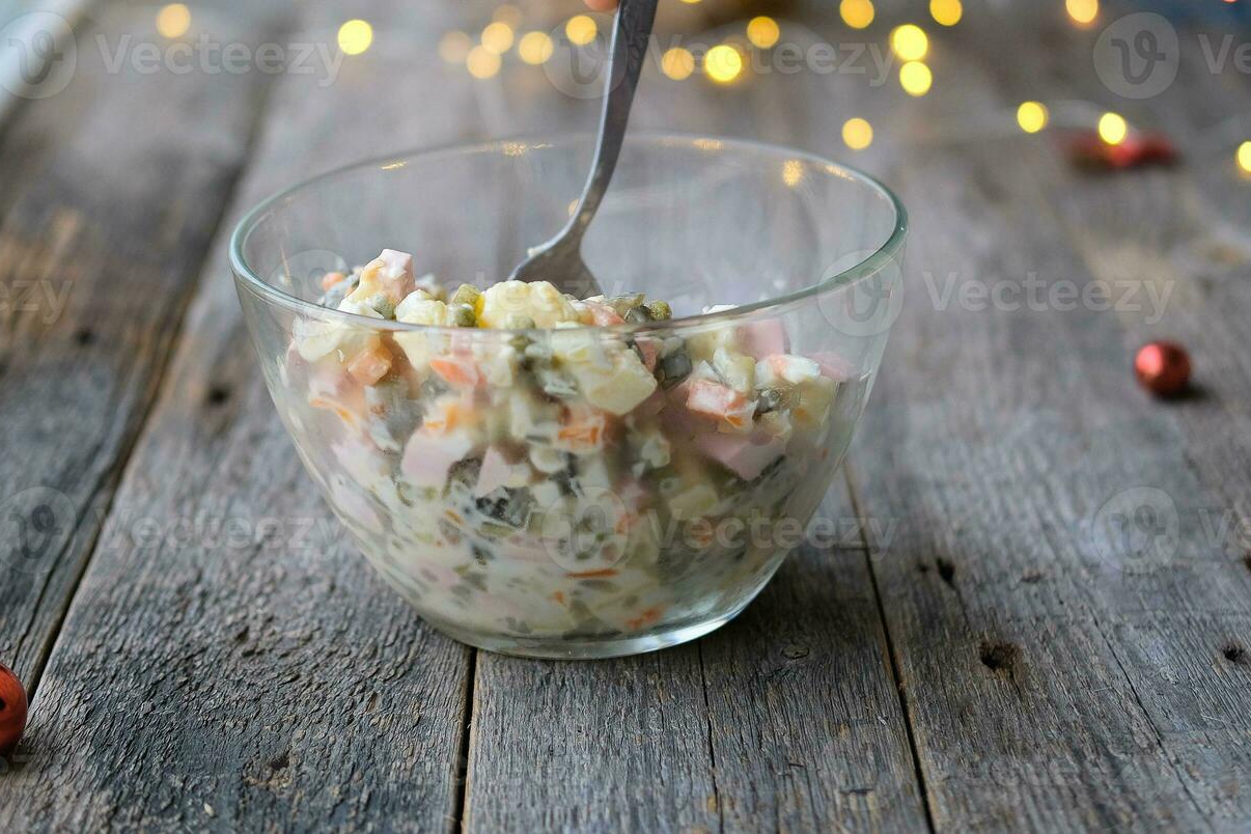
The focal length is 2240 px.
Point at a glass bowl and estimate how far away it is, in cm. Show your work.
Pixel: (579, 409)
Endpoints: (277, 405), (881, 354)
Size in the image = sqrt((881 - 277)^2 + (405 - 354)^2) = 606 px
Real size ≈ 16.6 cm
Depth = focal length * real size / size in the image = 2240 * 16.6 / 606 = 61.4 cm
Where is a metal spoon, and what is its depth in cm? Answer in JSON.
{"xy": [616, 92], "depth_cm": 67.5}
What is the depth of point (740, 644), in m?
0.644
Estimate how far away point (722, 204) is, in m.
0.740
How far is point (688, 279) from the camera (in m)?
0.753
